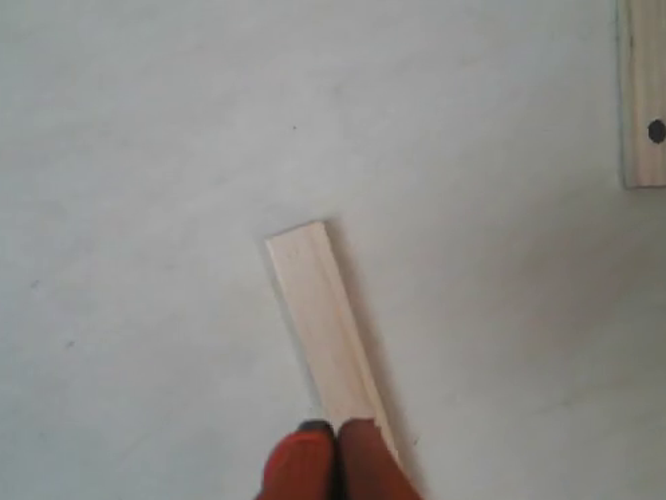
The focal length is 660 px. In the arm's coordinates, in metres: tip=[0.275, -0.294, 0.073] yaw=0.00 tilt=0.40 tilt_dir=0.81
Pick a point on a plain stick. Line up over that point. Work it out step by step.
Plain stick: at (323, 314)
Going straight down, the gripper lands at: (263, 382)
Gap right in the image ~ 0.018 m
Gap up in the image ~ 0.019 m
Image right, in the arm's axes = (cos(yaw), sin(yaw)) = (cos(0.00), sin(0.00)) = (1.000, 0.000)
Image up, in the arm's axes = (-sin(yaw), cos(yaw)) = (0.000, 1.000)
Move = gap right * image right + gap up * image up = 0.018 * (1.000, 0.000) + 0.019 * (0.000, 1.000) = (0.018, 0.019) m
Target = tip + move = (0.275, -0.294) + (0.018, 0.019) = (0.293, -0.275) m
Length of the move = sqrt(0.018**2 + 0.019**2) = 0.026 m
Lined up to begin with (within 0.02 m)? 0.026 >= 0.02, so no
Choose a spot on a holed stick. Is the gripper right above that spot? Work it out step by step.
Holed stick: at (650, 81)
Going straight down, the gripper lands at: (263, 382)
Gap right in the image ~ 0.123 m
Gap up in the image ~ 0.092 m
Image right, in the arm's axes = (cos(yaw), sin(yaw)) = (cos(0.00), sin(0.00)) = (1.000, 0.000)
Image up, in the arm's axes = (-sin(yaw), cos(yaw)) = (0.000, 1.000)
Move = gap right * image right + gap up * image up = 0.123 * (1.000, 0.000) + 0.092 * (0.000, 1.000) = (0.123, 0.092) m
Target = tip + move = (0.275, -0.294) + (0.123, 0.092) = (0.398, -0.202) m
Length of the move = sqrt(0.123**2 + 0.092**2) = 0.154 m
Lined up (within 0.02 m)? 0.154 >= 0.02, so no
